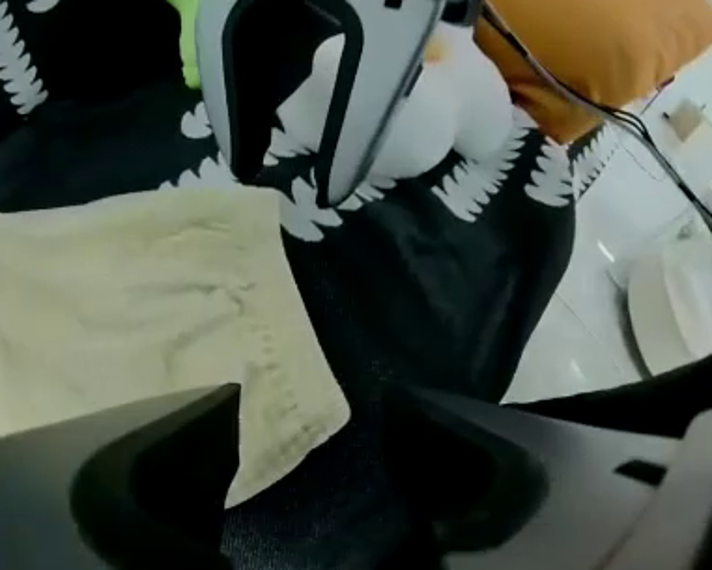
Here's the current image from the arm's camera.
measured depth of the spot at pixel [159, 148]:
18.1 cm
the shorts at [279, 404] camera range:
14.8 cm
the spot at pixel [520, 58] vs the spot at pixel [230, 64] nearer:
the spot at pixel [230, 64]
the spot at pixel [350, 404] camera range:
15.9 cm
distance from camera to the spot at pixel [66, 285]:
12.5 cm
